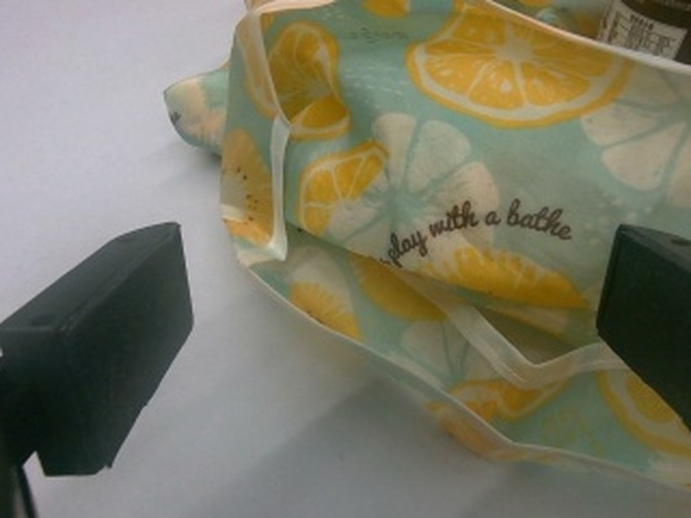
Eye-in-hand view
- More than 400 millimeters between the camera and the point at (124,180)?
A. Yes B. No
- B
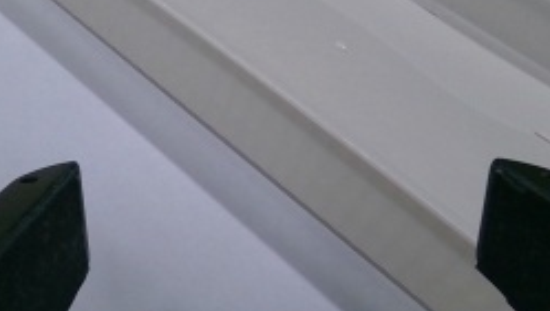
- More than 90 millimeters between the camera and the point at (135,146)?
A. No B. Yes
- B
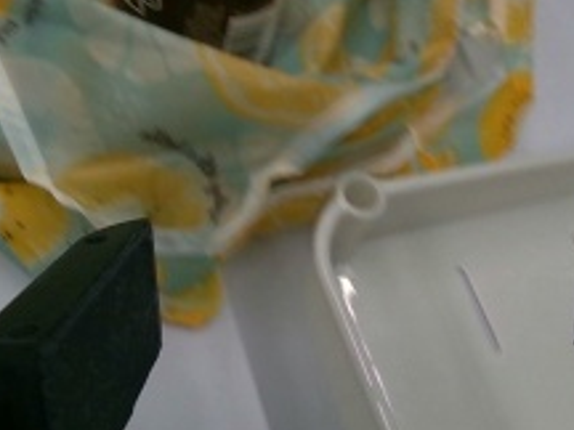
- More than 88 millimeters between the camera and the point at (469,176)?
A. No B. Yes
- B
